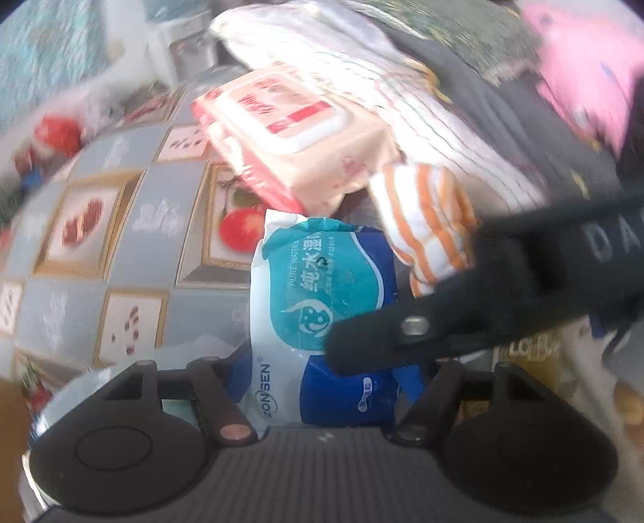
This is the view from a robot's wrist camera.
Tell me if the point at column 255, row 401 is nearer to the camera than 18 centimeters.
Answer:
yes
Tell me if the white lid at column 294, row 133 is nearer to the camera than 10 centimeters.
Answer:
no
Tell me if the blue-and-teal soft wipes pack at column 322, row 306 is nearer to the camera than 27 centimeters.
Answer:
yes
